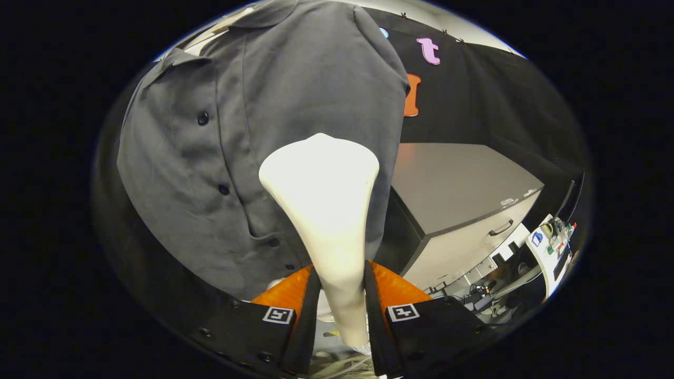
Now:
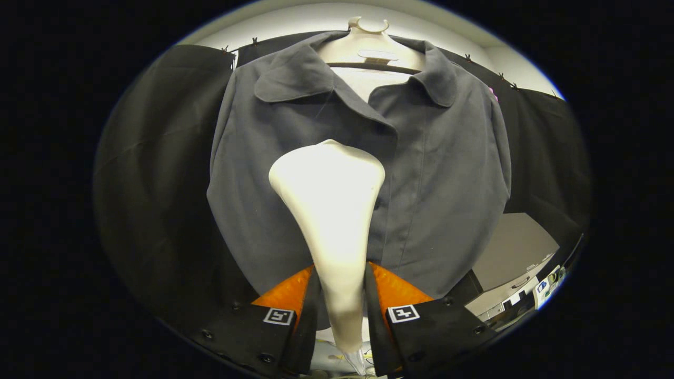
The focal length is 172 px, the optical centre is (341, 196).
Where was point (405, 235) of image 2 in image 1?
[235, 154]
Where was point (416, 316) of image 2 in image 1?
on the gripper
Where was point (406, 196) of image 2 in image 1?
[218, 111]
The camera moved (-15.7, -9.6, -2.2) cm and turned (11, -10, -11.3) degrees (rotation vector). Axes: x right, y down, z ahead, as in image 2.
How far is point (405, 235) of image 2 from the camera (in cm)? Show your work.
In image 1: (235, 154)
Lens distortion: too large to triangulate
Estimated depth ≈ 20.6 cm
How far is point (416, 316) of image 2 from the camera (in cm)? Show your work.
In image 1: it moves with the camera, so can't triangulate
Estimated depth ≈ 5.5 cm
